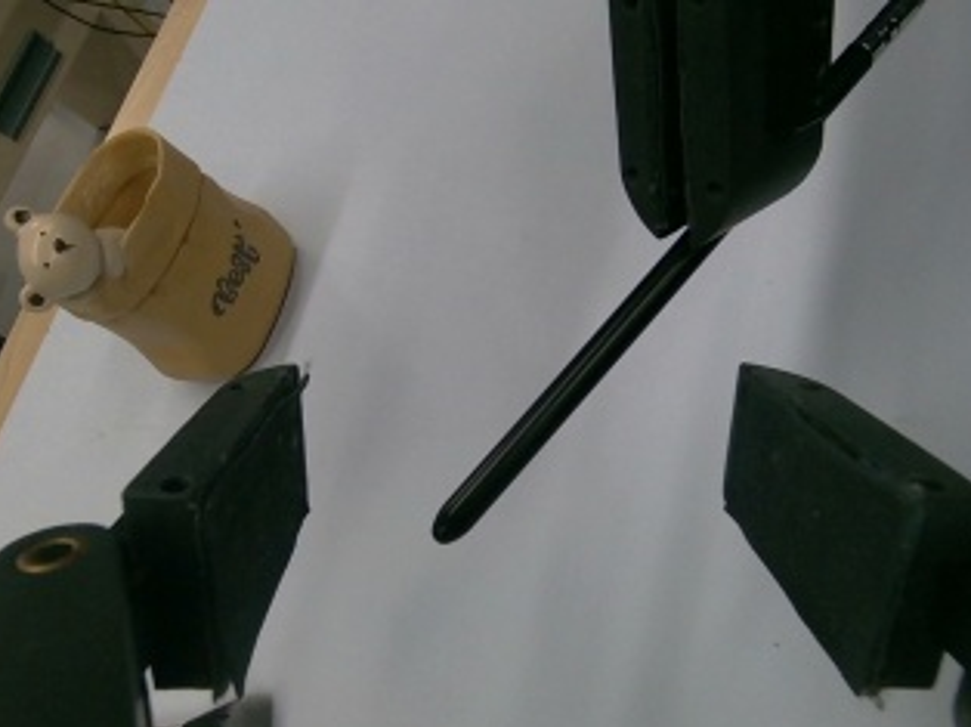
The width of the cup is 3.9 in.
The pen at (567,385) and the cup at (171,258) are 7.5 in apart.
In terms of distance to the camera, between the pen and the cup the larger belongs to the cup.
